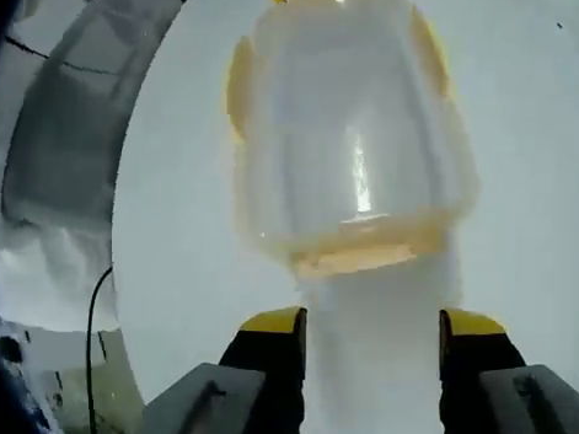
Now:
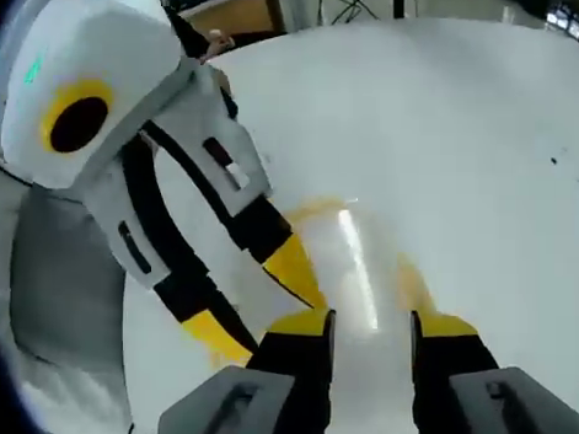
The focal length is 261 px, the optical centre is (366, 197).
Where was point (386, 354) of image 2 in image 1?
[387, 133]
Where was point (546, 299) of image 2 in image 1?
[554, 115]
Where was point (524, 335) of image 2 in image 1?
[535, 140]
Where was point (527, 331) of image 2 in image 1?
[539, 138]
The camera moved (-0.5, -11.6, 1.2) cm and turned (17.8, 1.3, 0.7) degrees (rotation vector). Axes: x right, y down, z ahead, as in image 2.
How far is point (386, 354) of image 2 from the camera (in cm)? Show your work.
Match in image 1: (387, 133)
Lens distortion: too large to triangulate
Depth by eye ~ 18.5 cm
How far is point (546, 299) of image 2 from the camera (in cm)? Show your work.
Match in image 1: (554, 115)
Lens distortion: too large to triangulate
Depth by eye ~ 19.6 cm
